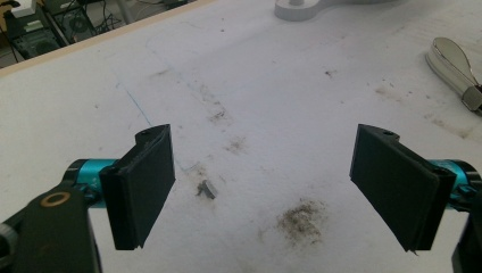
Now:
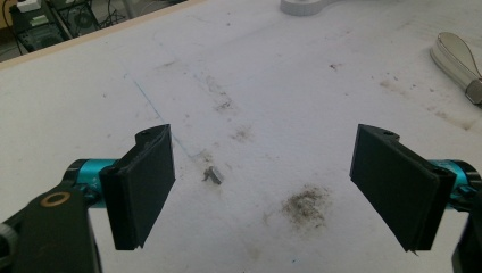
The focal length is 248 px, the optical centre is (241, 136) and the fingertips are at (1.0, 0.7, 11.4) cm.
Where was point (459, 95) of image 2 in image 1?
[455, 102]
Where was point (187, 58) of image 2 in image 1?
[180, 66]
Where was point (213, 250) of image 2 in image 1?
[206, 270]
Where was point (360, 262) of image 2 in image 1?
out of view
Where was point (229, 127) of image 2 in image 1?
[223, 139]
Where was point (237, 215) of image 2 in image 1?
[231, 232]
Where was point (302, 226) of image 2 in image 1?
[298, 243]
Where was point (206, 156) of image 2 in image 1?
[199, 169]
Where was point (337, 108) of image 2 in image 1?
[332, 117]
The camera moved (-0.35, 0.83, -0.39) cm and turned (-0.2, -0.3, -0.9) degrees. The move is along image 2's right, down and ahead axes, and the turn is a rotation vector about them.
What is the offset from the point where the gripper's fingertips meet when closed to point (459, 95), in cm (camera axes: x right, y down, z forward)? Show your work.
Same point in image 1: (455, 102)
Lens distortion: small
Without the rotation = (455, 102) rotated by (0.2, 0.3, 0.9) degrees = (458, 104)
Parallax in y = 104 − 95 = 9 px, too small to triangulate
Depth ≈ 21.2 cm
Right of the camera ≈ 18.9 cm
Down from the camera ≈ -3.6 cm
From the fingertips = (right, down, depth) − fingertips = (18.9, -3.6, 21.2) − (1.0, 0.7, 11.4) = (17.9, -4.3, 9.8) cm
Would closing now pinch that exact spot? no
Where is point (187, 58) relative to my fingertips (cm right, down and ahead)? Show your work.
Same point in image 1: (180, 66)
Lens distortion: small
Without the rotation = (180, 66) rotated by (0.2, 0.3, 0.9) degrees = (182, 64)
Parallax in y = 64 − 58 = 6 px, too small to triangulate
Depth ≈ 28.1 cm
Right of the camera = (x − centre x) × depth ÷ focal length = (187 − 241) × 28.1 ÷ 248 = -6.1 cm
Down from the camera = (y − centre y) × depth ÷ focal length = (58 − 136) × 28.1 ÷ 248 = -8.8 cm
From the fingertips = (right, down, depth) − fingertips = (-6.1, -8.8, 28.1) − (1.0, 0.7, 11.4) = (-7.1, -9.5, 16.7) cm
Would closing now pinch that exact spot? no
